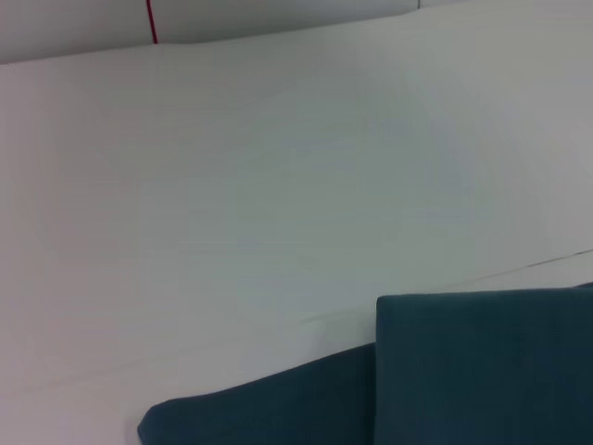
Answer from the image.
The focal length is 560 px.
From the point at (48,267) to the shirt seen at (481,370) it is 273 mm.
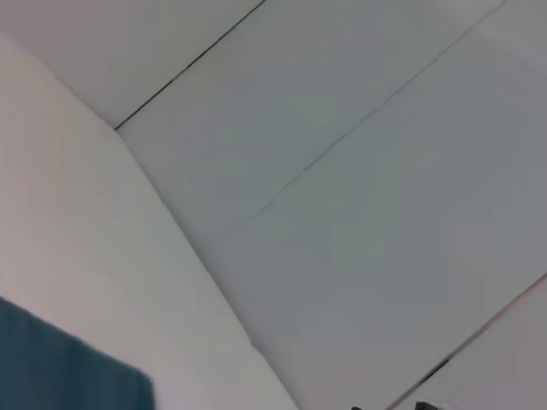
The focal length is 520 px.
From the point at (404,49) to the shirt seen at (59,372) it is 838 mm.
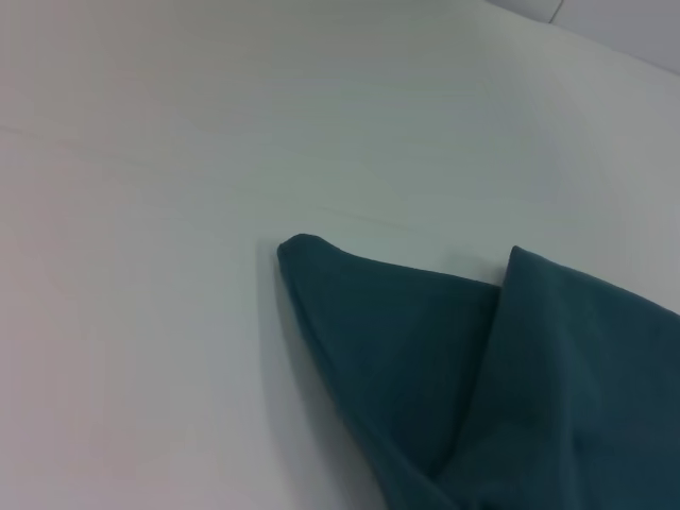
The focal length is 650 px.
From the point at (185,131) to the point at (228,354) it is 157 mm.
